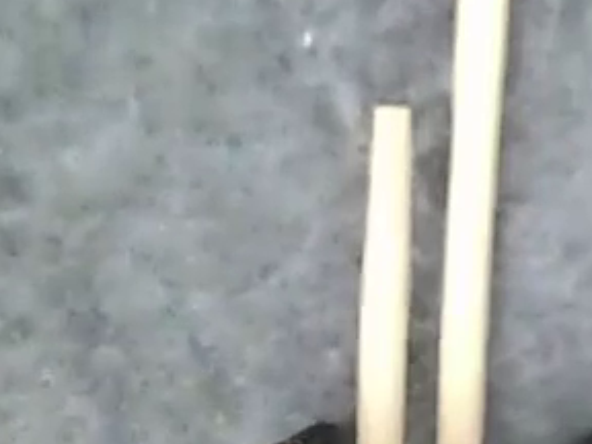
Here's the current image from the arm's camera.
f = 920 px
camera range to the spot at pixel (445, 70)	10.6 centimeters
camera range to the spot at pixel (89, 72)	10.9 centimeters
camera range to the spot at pixel (109, 245)	11.3 centimeters
